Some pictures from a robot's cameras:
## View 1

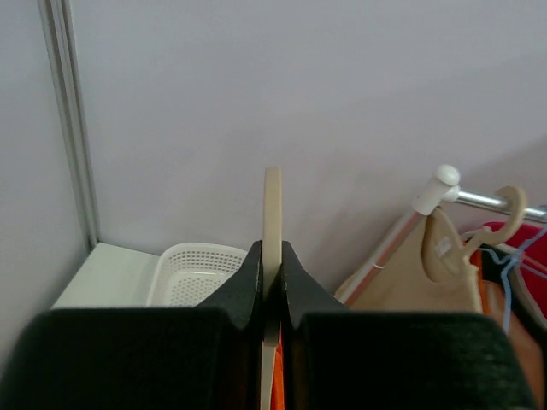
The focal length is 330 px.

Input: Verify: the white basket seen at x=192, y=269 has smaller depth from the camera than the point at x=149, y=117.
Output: No
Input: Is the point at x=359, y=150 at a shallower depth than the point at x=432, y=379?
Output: No
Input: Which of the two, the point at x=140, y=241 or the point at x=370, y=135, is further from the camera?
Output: Looks like the point at x=140, y=241.
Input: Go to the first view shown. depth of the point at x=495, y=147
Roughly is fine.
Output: I'd estimate 63cm.
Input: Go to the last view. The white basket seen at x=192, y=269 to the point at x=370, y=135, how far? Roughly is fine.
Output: My estimate is 53cm.
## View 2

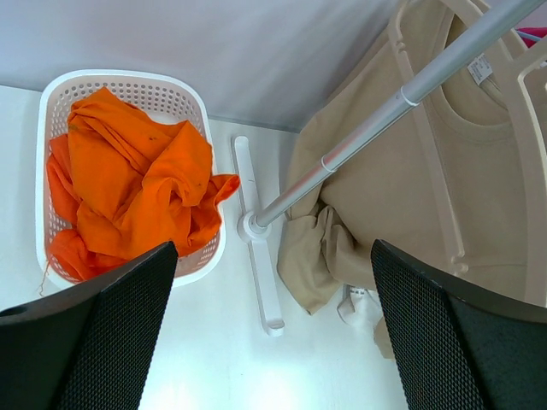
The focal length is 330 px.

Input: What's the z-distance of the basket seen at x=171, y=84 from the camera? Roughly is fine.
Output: Depth: 57cm.
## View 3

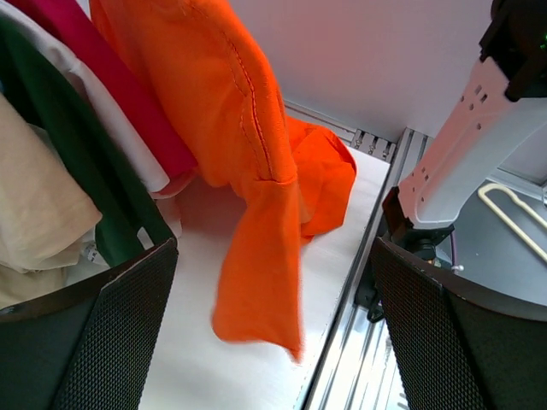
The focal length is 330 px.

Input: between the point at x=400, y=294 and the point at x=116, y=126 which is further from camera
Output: The point at x=116, y=126 is further away.
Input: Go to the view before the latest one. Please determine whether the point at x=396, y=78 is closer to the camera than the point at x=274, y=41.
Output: Yes
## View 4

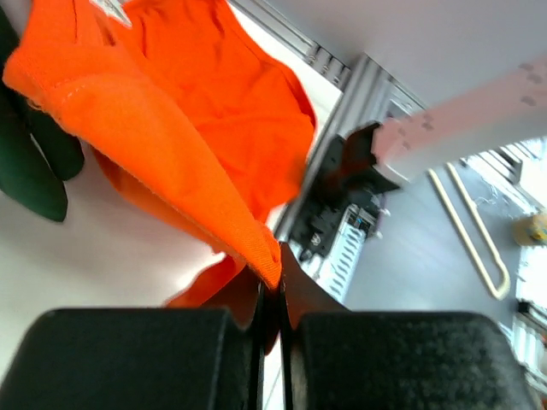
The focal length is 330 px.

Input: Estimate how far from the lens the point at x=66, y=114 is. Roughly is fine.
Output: Roughly 9cm.
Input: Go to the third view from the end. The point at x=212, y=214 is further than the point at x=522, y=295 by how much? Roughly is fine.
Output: Depth difference is 22cm.
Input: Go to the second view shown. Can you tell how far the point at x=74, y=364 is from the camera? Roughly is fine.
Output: 8cm.
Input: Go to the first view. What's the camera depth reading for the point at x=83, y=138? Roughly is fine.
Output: Roughly 66cm from the viewpoint.
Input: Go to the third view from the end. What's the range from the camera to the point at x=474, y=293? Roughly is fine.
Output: It's roughly 9cm from the lens.
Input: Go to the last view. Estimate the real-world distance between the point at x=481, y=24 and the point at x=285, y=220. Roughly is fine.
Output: Close to 43cm.
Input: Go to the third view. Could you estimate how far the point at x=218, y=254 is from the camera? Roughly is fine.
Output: The camera is 50cm from the point at x=218, y=254.
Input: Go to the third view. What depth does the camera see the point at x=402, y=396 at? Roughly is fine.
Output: The camera is 42cm from the point at x=402, y=396.
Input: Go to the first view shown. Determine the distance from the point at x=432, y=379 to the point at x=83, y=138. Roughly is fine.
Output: The distance is about 76cm.
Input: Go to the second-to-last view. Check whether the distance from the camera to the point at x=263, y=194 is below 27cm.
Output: Yes
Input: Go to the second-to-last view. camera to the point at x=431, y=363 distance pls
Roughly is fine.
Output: That's 10cm.
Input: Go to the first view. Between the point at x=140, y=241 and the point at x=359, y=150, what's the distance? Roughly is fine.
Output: It comes to 58cm.
